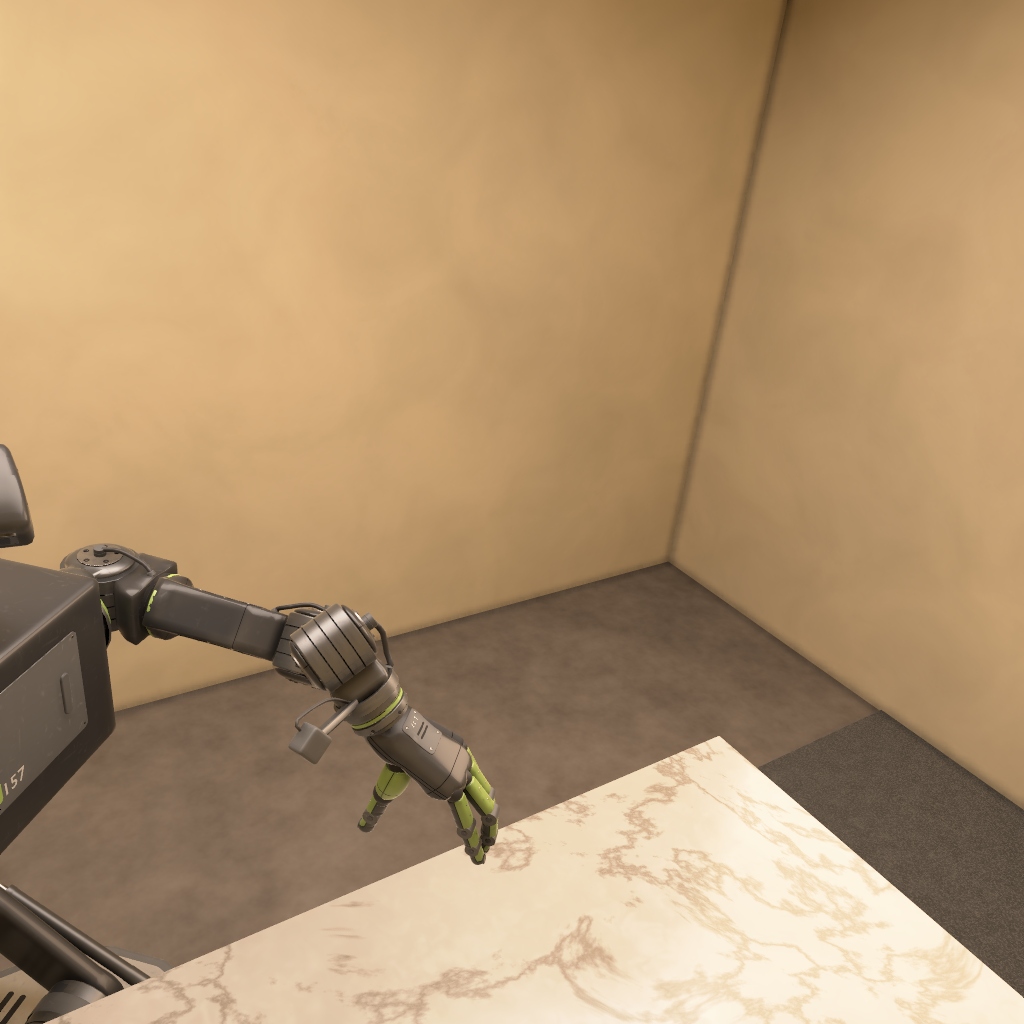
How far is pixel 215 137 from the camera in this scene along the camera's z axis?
1.990m

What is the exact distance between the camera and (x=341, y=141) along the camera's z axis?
2.145 metres

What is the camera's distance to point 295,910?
1989 millimetres

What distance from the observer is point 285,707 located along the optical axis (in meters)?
2.575

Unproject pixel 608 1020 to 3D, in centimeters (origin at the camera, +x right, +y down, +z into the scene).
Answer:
(11.2, 59.2, 105.1)

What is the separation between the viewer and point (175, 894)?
199.3cm

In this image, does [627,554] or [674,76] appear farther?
[627,554]

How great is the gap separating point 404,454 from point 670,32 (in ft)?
4.577

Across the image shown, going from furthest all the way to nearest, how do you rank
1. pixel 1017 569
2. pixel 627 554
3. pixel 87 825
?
pixel 627 554
pixel 1017 569
pixel 87 825

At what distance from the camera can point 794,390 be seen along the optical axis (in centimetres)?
291.2

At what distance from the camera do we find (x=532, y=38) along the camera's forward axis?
2296 millimetres

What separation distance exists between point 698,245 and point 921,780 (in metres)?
1.755

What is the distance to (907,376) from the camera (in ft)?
8.441

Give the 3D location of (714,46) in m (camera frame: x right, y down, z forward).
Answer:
(0.586, -1.348, 2.615)

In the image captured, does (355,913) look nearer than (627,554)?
Yes

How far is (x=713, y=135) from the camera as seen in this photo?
2.756m

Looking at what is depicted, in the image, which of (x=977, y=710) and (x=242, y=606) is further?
(x=977, y=710)

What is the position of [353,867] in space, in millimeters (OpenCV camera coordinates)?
(-370, 830, 2108)

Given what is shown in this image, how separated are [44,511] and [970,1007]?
2.057 meters

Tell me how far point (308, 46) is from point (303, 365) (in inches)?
29.16

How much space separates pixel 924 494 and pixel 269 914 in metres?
2.046

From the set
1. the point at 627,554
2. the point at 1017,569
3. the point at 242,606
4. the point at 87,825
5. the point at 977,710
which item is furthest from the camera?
the point at 627,554

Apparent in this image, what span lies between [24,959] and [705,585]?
252.7 cm
